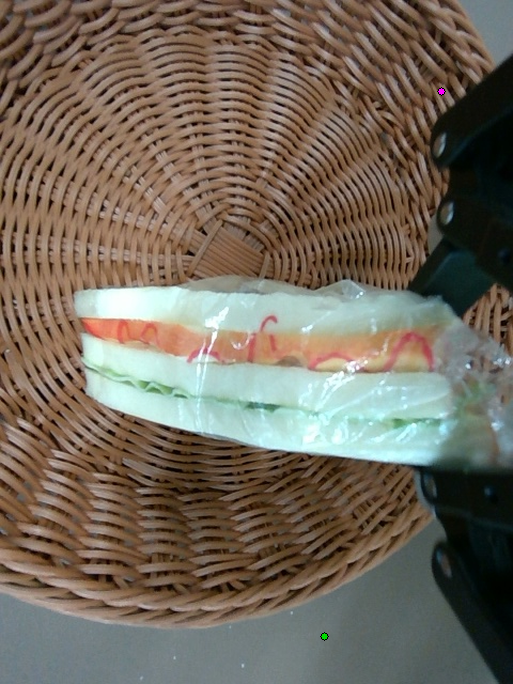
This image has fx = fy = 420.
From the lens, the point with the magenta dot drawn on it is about 196 millimetres away.
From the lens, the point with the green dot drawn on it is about 236 millimetres away.
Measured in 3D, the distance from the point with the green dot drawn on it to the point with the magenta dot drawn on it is 295 millimetres.
